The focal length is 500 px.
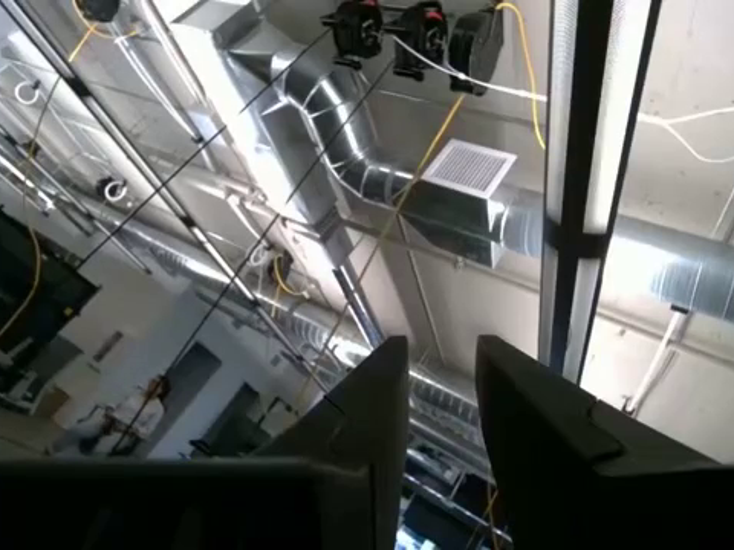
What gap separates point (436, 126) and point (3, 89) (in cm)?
263.5

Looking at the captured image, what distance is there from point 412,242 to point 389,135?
0.585 metres

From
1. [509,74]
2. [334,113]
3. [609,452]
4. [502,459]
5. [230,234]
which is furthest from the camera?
[230,234]

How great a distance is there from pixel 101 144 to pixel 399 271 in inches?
76.83

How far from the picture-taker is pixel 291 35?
155.6cm

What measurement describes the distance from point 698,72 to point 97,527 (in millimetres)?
1235

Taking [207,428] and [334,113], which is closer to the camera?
[334,113]

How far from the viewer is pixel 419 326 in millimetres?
2684

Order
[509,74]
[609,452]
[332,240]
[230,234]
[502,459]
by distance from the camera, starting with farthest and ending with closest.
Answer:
[230,234] > [332,240] > [509,74] > [502,459] > [609,452]

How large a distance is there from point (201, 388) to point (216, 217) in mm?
1565

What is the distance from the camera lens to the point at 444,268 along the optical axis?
2.165m

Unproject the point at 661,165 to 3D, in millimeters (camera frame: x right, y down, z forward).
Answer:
(708, -263, 1146)

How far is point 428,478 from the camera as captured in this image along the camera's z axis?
362.4cm

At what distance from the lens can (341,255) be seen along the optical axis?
2373 mm

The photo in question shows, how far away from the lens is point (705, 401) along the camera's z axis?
5.891 feet

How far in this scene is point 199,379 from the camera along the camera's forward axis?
377.2 centimetres

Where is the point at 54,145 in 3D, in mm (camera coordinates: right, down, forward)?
(-1895, -785, 3115)

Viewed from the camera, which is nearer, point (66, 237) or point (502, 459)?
point (502, 459)

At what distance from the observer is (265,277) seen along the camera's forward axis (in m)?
3.047

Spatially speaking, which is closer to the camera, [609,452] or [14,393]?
[609,452]

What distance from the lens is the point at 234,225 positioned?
277.6 cm

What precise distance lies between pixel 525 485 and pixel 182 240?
11.562 feet

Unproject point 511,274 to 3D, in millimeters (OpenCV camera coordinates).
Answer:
(578, -3, 1949)
